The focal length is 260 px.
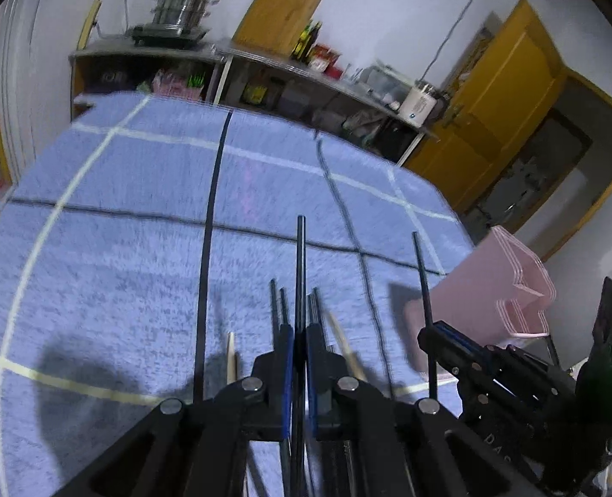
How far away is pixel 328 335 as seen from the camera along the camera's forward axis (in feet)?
0.71

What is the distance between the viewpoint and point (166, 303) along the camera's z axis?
0.564 feet

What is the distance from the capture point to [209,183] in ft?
0.89

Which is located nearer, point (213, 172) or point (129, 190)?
point (129, 190)

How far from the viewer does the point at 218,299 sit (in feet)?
0.64

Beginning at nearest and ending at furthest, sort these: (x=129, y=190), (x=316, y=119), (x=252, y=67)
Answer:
1. (x=129, y=190)
2. (x=252, y=67)
3. (x=316, y=119)

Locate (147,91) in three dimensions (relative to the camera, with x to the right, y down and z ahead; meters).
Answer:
(-0.683, -0.701, 0.842)

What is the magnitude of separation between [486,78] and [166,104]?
5.258 ft

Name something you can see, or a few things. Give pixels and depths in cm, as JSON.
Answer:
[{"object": "black chopstick", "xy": [301, 270], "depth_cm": 14.6}]

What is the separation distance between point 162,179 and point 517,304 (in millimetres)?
401

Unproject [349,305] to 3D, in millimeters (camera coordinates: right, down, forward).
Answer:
(42, 55, 246)

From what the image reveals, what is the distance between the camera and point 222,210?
25.4 cm

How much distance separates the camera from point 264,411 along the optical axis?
2.64 inches

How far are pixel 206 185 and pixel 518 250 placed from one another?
357mm

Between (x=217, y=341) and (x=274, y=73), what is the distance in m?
1.42

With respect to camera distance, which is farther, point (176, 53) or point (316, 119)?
point (316, 119)

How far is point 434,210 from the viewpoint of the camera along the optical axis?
0.50 m

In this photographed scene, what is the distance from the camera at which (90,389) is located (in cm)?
10.7
